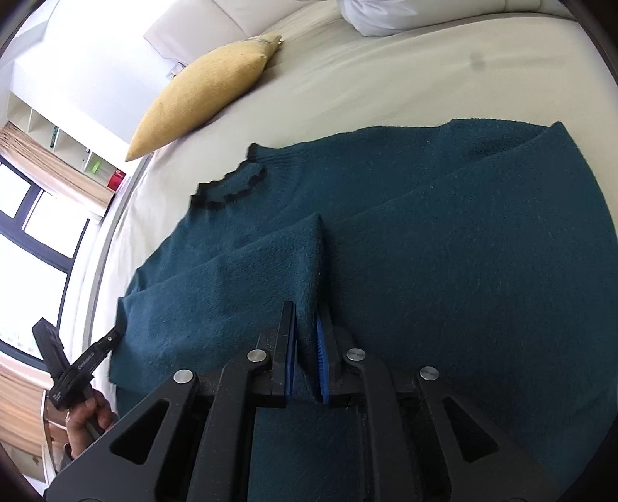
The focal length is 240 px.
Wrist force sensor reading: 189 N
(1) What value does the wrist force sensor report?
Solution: 189 N
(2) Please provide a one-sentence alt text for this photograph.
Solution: A gripper holds a fold of a dark teal garment spread out on a pale surface.
(3) Tell me if the dark teal sweater seen at (406, 239) is nearer to the camera than 9 centimeters.
Solution: nope
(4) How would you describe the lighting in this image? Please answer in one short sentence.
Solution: The scene is brightly lit, with strong daylight at the windows on the left.
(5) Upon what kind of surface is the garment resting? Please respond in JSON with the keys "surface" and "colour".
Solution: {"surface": "padded, bed-like surface", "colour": "cream"}
